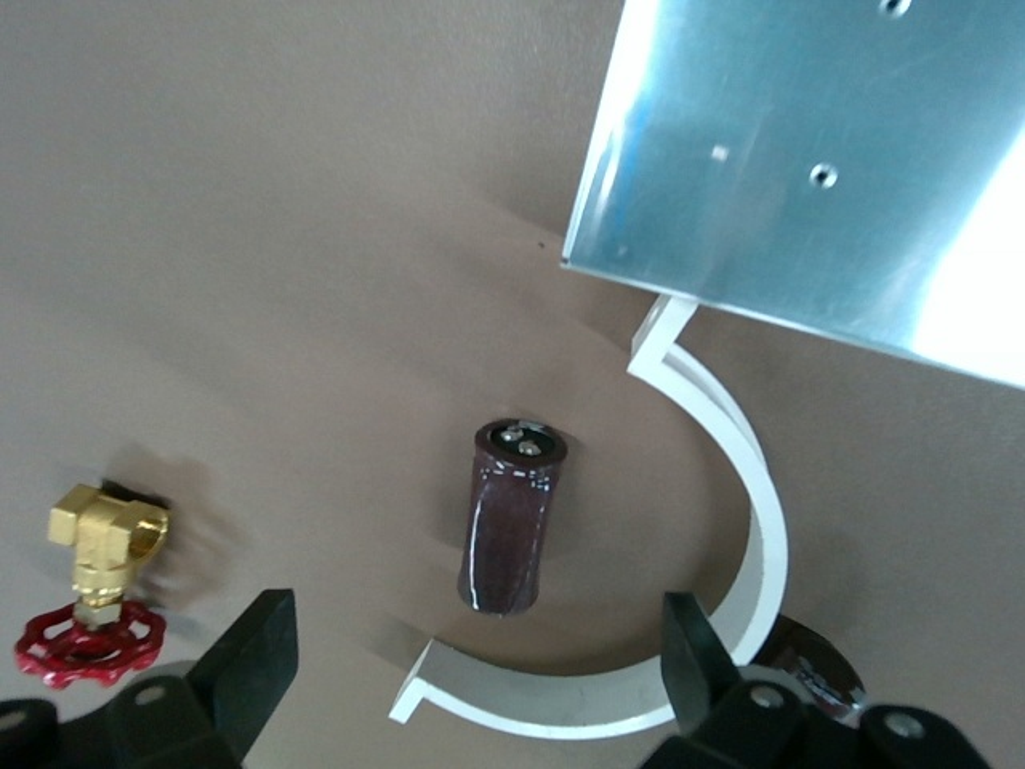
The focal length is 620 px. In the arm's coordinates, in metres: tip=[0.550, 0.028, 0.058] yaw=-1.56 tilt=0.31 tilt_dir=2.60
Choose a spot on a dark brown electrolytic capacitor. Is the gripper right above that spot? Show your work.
Dark brown electrolytic capacitor: pixel (513, 516)
Going straight down, the gripper lands at: (505, 542)
Gap right in the picture ≈ 0.002 m
Gap up in the picture ≈ 0.010 m
Picture right, in the arm's axes = (cos(yaw), sin(yaw)) = (cos(-1.56), sin(-1.56)) = (0.011, -1.000)
Picture up, in the arm's axes = (-sin(yaw), cos(yaw)) = (1.000, 0.011)
Move = gap right × picture right + gap up × picture up = 0.002 × (0.011, -1.000) + 0.010 × (1.000, 0.011) = (0.010, -0.002) m
Target = tip + move = (0.550, 0.028) + (0.010, -0.002) = (0.560, 0.026) m
Distance to move = √(0.010² + (-0.002)²) = 0.010 m
Lined up (within 0.02 m)? 0.010 < 0.02, so yes
